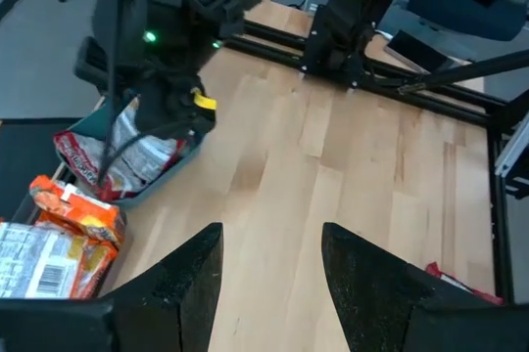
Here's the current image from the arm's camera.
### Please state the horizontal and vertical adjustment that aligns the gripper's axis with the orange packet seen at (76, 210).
21.3 cm left, then 11.2 cm down

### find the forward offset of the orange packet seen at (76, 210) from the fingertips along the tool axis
25.3 cm

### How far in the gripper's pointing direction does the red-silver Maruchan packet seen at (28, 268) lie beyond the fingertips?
20.4 cm

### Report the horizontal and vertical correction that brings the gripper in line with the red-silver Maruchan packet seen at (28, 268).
25.4 cm left, then 16.2 cm down

